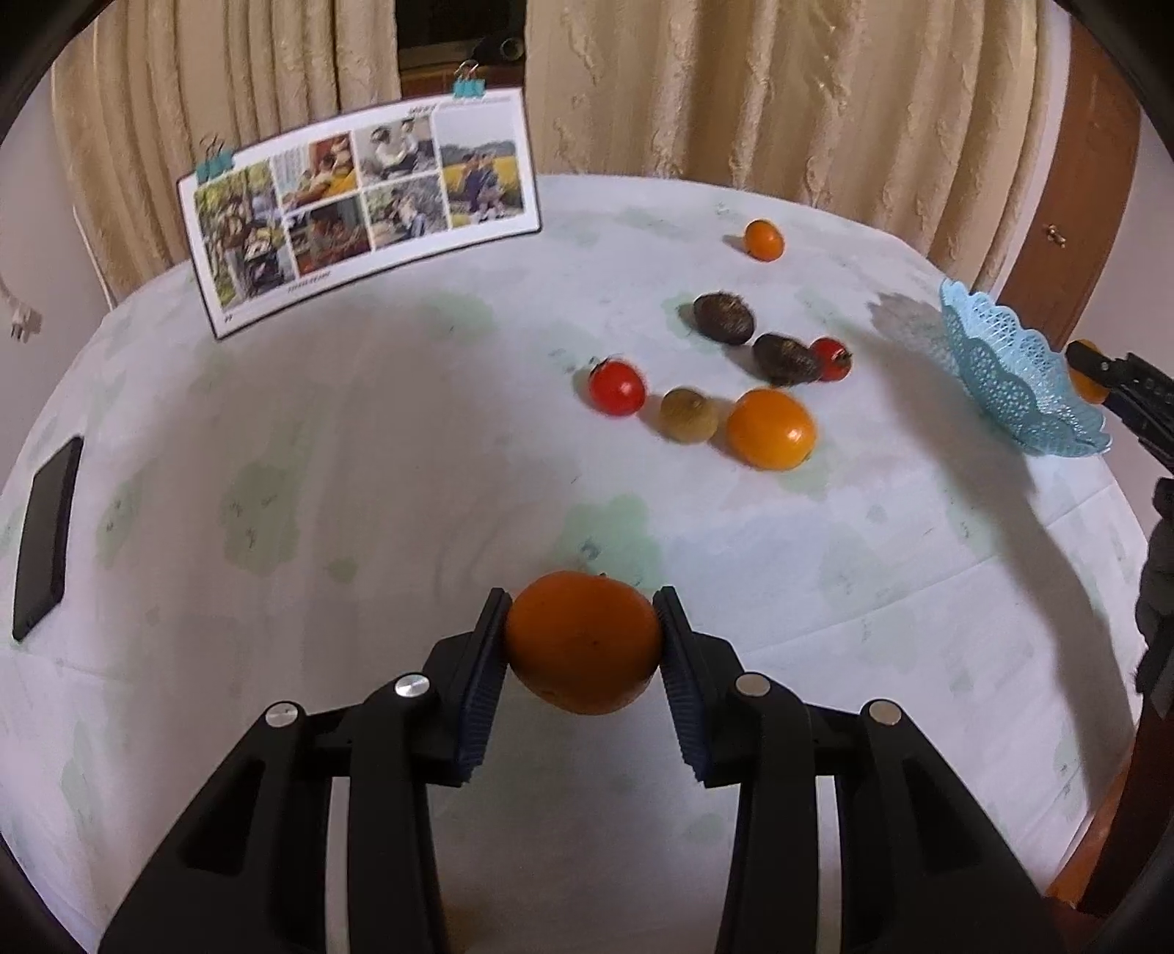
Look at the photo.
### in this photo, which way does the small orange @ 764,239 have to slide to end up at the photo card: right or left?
left

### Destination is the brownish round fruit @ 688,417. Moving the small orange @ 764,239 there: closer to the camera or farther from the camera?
closer

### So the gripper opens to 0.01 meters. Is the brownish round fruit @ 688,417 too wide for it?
yes

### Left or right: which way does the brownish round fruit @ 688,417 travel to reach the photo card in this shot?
left

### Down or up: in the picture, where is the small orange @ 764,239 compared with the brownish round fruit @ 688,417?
up

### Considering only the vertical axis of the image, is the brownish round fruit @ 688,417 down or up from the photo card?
down

